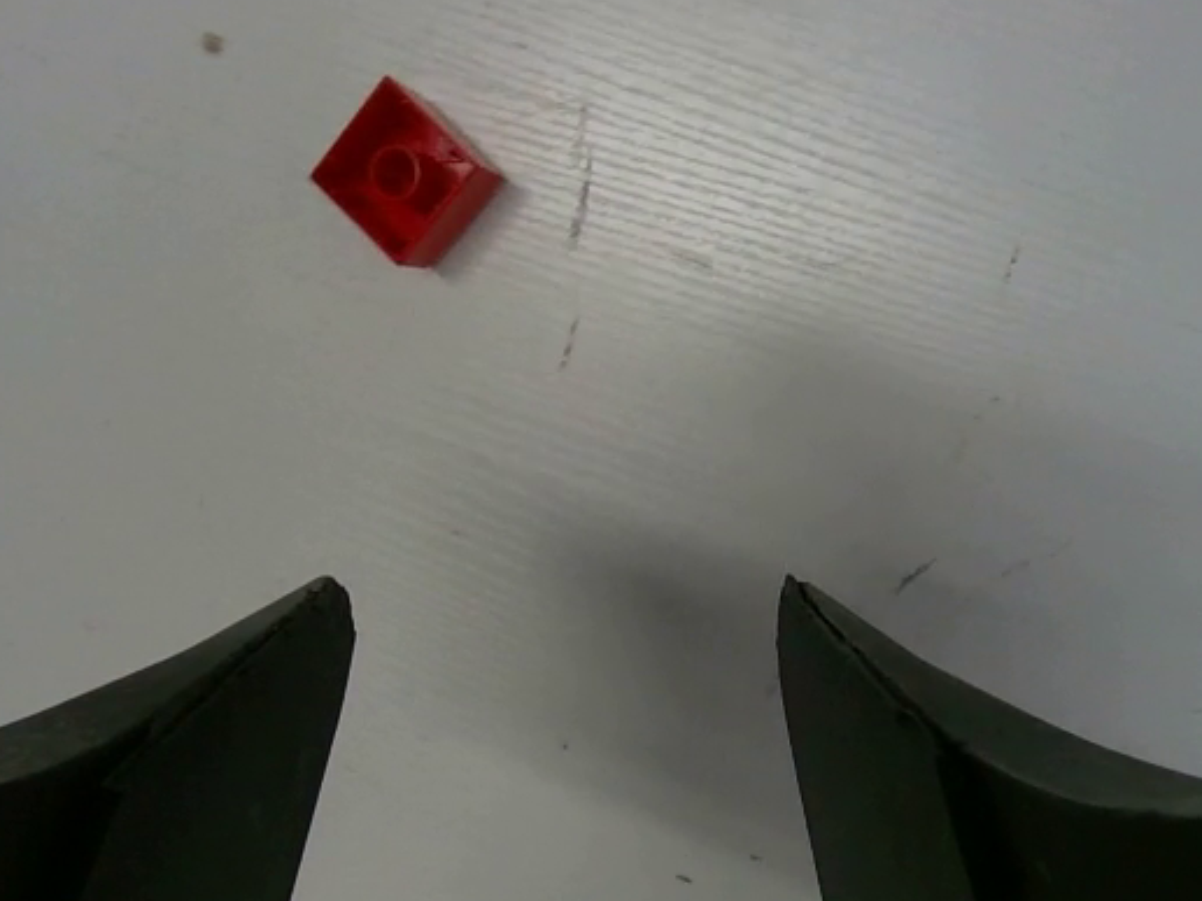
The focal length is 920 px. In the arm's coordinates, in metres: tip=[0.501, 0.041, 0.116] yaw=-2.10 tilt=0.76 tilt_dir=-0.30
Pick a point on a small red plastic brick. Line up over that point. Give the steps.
Small red plastic brick: pixel (401, 171)
Where the gripper would land: (656, 506)
Error right in the image ≈ -0.061 m
Error up in the image ≈ 0.084 m
Image right, in the arm's axes = (cos(yaw), sin(yaw)) = (cos(-2.10), sin(-2.10)) = (-0.505, -0.863)
Image up, in the arm's axes = (-sin(yaw), cos(yaw)) = (0.863, -0.505)
Move = error right * image right + error up * image up = -0.061 * (-0.505, -0.863) + 0.084 * (0.863, -0.505) = (0.103, 0.010) m
Target = tip + move = (0.501, 0.041) + (0.103, 0.010) = (0.604, 0.051) m
Length of the move = sqrt(0.103^2 + 0.010^2) = 0.103 m
Already lined up (within 0.02 m)? 0.103 >= 0.02, so no
